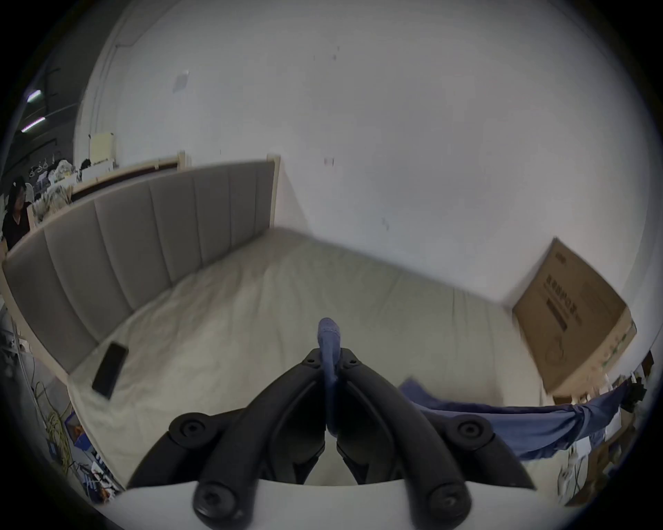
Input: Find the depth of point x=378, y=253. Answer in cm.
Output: 95.5 cm
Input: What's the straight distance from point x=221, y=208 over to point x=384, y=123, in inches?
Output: 29.1 in
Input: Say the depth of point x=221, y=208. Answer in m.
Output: 0.623 m
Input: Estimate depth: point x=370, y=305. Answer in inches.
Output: 24.9 in
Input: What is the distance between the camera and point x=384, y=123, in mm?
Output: 666 mm
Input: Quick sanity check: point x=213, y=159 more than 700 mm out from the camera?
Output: Yep
